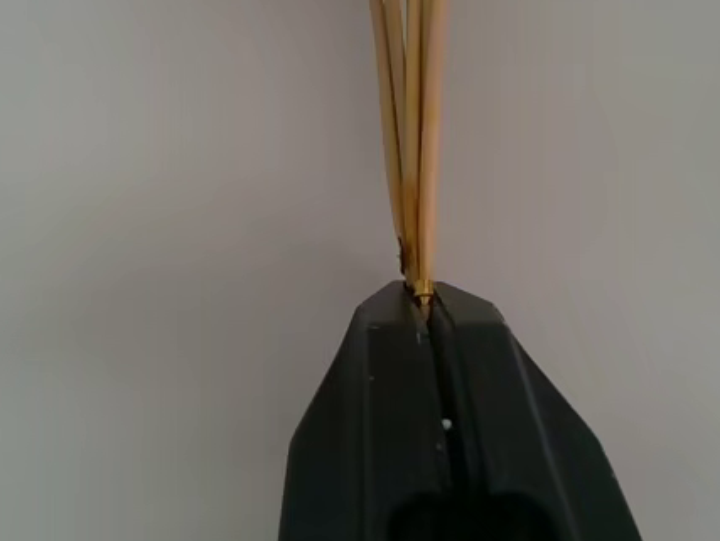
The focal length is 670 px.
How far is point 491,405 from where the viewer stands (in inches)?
2.63

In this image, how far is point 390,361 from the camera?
0.072m

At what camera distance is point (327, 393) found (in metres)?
0.070

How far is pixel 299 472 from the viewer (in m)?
0.063

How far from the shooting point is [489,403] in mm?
67

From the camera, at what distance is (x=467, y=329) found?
76mm

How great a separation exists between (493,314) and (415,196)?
2.1 centimetres

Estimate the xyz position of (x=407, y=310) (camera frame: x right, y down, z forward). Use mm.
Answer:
(6, 5, 83)

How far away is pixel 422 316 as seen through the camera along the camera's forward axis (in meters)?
0.083

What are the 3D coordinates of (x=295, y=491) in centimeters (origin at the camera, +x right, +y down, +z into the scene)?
(-0.6, 2.0, 6.2)

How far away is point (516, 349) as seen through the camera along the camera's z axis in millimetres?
74

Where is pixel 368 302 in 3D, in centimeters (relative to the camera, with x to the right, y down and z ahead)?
(0.1, 0.4, 8.6)

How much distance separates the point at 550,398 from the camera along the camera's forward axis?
0.228 feet
